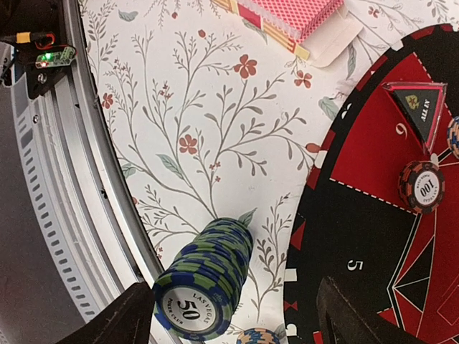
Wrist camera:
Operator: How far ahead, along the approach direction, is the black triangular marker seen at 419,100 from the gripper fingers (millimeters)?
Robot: About 100 mm.
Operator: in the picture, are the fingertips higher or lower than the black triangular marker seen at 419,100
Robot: The fingertips are lower in the picture.
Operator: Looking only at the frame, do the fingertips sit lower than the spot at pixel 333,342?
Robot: No.
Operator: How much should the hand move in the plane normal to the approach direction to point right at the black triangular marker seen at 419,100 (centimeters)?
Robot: Move 15.4 cm to the right and 7.3 cm up.
